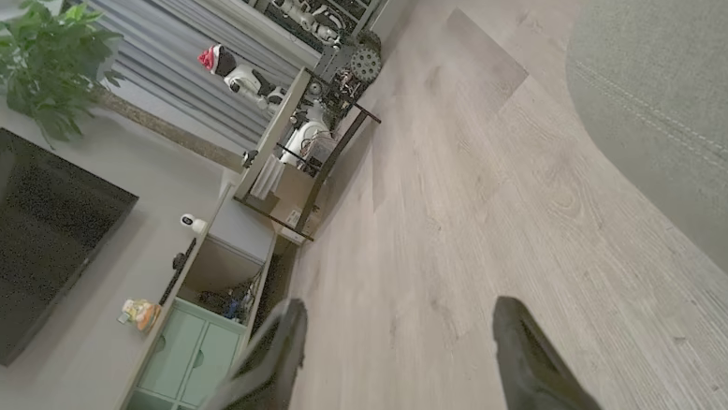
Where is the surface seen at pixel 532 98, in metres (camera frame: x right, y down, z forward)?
(0.430, -0.268, 1.184)

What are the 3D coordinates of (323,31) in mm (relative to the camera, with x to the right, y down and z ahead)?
(-275, -1197, 3358)

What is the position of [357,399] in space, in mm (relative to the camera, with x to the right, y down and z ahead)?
(-15, 506, 1189)

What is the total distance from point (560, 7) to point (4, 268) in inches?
88.91

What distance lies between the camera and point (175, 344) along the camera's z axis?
178.7cm

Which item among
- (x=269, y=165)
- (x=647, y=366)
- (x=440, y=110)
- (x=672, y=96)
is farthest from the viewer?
(x=269, y=165)

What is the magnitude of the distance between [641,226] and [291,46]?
3574 mm

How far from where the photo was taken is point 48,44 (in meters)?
2.785

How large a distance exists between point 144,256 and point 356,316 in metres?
1.499

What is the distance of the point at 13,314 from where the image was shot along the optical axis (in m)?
1.829

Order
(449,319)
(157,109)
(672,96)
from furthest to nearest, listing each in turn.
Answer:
(157,109) > (449,319) > (672,96)

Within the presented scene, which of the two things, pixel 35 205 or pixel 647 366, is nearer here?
pixel 647 366

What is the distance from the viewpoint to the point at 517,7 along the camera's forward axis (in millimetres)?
1595

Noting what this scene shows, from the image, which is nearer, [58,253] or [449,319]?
[449,319]

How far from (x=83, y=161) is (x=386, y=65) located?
6.275 ft

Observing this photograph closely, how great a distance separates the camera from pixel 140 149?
10.277 ft

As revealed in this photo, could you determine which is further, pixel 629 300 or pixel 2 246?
pixel 2 246

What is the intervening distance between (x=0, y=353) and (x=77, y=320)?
1.085ft

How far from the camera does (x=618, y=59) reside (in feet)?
1.170

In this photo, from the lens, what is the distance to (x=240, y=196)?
98.40 inches

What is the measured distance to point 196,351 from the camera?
1.817m

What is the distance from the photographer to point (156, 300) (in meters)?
2.300

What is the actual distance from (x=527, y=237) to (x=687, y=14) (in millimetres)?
660
